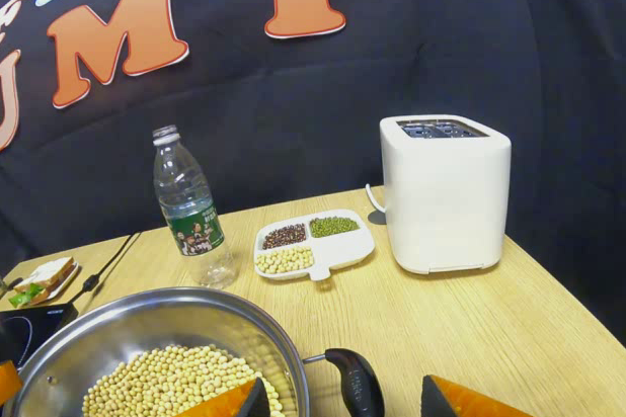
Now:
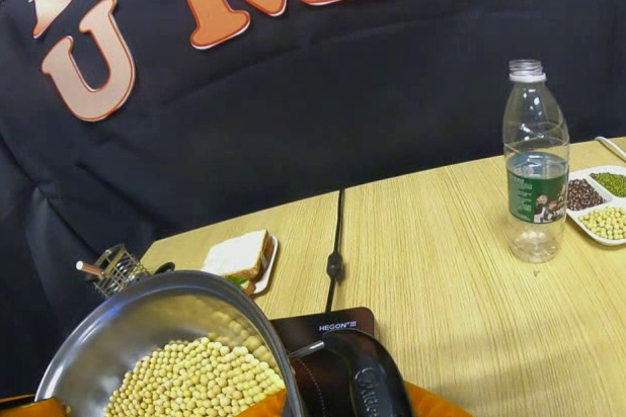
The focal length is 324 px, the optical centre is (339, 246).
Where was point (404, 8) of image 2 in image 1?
[199, 73]
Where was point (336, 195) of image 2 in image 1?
[132, 237]
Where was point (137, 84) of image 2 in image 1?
[18, 130]
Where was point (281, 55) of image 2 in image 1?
[107, 117]
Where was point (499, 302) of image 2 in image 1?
hidden
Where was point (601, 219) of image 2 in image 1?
[279, 257]
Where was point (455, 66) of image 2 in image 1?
[233, 123]
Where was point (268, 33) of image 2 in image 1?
[102, 98]
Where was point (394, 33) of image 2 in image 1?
[186, 98]
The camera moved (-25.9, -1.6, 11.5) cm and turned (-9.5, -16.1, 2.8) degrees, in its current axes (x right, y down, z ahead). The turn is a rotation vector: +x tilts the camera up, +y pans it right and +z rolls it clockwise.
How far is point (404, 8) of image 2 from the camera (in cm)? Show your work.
In image 1: (199, 73)
Lens distortion: too large to triangulate
Depth by eye ≈ 37.9 cm
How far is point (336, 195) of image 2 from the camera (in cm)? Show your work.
In image 1: (132, 237)
Lens distortion: too large to triangulate
Depth by eye ≈ 55.5 cm
